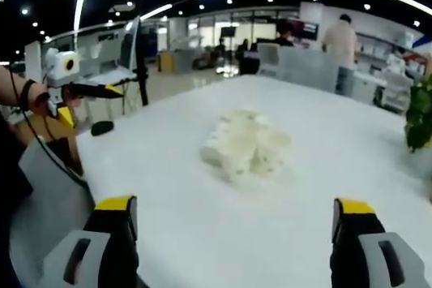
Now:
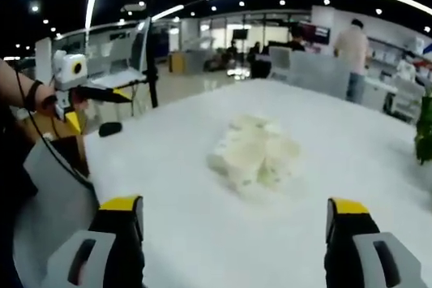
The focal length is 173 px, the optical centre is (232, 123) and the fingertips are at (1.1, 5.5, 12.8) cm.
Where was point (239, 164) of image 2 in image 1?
[232, 155]
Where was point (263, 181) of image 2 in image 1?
[256, 170]
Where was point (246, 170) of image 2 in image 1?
[239, 160]
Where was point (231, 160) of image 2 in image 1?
[224, 151]
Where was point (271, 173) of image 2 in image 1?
[264, 162]
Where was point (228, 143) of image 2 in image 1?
[220, 134]
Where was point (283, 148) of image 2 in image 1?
[273, 139]
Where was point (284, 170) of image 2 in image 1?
[275, 159]
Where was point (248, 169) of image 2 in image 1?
[241, 159]
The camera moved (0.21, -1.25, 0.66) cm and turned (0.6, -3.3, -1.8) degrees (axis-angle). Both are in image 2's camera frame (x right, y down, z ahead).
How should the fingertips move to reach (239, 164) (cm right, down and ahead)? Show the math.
In image 1: (232, 155)
Lens distortion: small
Without the rotation = (232, 155) rotated by (-0.6, 3.3, 1.8) degrees = (241, 157)
Shift in y = 157 - 164 = -7 px, too small to triangulate
Estimated depth ≈ 28.6 cm
Right of the camera ≈ 1.2 cm
Down from the camera ≈ 7.0 cm
Offset = (right, down, depth) - fingertips = (1.2, 7.0, 28.6) - (1.1, 5.5, 12.8) = (0.1, 1.5, 15.8) cm
Between the fingers? no
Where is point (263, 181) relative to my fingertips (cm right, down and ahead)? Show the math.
In image 1: (256, 170)
Lens distortion: small
Without the rotation = (256, 170) rotated by (-0.6, 3.3, 1.8) degrees = (265, 173)
Shift in y = 173 - 181 = -8 px, too small to triangulate
Estimated depth ≈ 33.3 cm
Right of the camera ≈ 6.3 cm
Down from the camera ≈ 11.7 cm
Offset = (right, down, depth) - fingertips = (6.3, 11.7, 33.3) - (1.1, 5.5, 12.8) = (5.2, 6.2, 20.5) cm
Between the fingers? no
